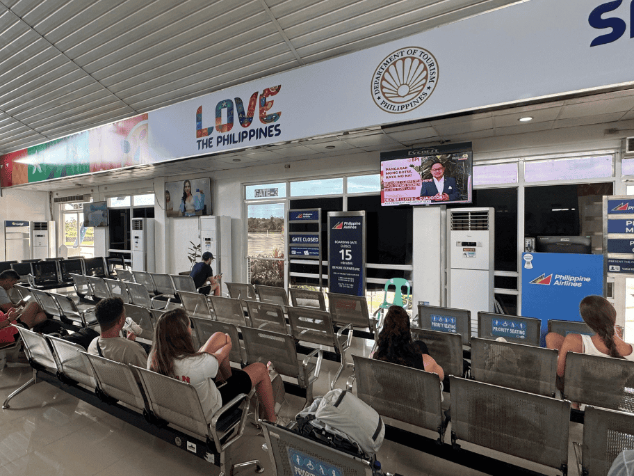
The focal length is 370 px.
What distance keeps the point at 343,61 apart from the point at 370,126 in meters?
0.97

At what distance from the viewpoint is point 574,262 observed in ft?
16.9

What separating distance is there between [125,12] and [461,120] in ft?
16.7

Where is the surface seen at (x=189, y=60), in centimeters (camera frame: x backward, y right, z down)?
(-590, -216, -297)

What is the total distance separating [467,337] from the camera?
4.14 metres

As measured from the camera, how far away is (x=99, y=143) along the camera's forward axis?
7.73 meters

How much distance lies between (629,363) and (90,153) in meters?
9.41

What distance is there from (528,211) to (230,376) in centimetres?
530

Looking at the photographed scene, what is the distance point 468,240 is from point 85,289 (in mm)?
8935

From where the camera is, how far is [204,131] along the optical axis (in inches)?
241

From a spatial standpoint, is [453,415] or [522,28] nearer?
[453,415]

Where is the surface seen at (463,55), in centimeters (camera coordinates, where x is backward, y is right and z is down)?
(-411, 150, -193)

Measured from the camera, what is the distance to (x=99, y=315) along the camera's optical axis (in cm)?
252

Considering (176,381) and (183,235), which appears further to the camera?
(183,235)

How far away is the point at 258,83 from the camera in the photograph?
5549mm

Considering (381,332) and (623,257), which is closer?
(381,332)

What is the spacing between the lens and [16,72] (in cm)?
692

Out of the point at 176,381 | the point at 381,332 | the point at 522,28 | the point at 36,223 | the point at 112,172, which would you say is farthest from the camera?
the point at 36,223

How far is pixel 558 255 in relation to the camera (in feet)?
17.2

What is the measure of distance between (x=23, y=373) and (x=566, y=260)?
6.74 meters

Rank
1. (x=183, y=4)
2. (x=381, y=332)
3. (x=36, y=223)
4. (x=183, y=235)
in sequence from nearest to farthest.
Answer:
(x=381, y=332) < (x=183, y=4) < (x=183, y=235) < (x=36, y=223)

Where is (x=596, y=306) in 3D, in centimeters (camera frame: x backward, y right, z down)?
(-295, 196, 49)

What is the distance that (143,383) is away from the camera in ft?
7.53
